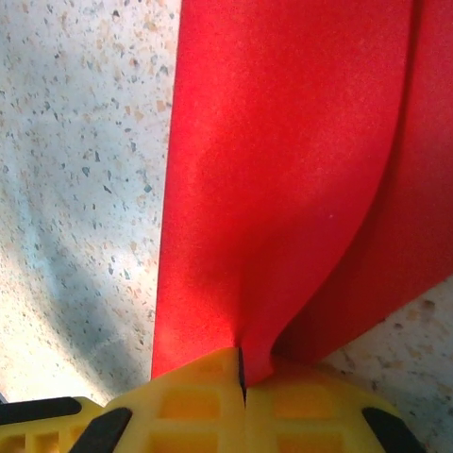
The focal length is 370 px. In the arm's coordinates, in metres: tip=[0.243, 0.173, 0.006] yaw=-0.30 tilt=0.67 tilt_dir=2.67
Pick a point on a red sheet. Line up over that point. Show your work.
Red sheet: at (299, 94)
Where the gripper would land: (251, 363)
Error right in the image ≈ 0.012 m
Error up in the image ≈ 0.065 m
Image right, in the arm's axes = (cos(yaw), sin(yaw)) = (cos(-0.30), sin(-0.30)) = (0.955, -0.296)
Image up, in the arm's axes = (-sin(yaw), cos(yaw)) = (0.296, 0.955)
Move = error right · image right + error up · image up = 0.012 · (0.955, -0.296) + 0.065 · (0.296, 0.955) = (0.031, 0.059) m
Target = tip + move = (0.243, 0.173) + (0.031, 0.059) = (0.274, 0.232) m
Distance to move = √(0.031² + 0.059²) = 0.067 m
Lined up already (within 0.02 m)? 0.067 ≥ 0.02, so no
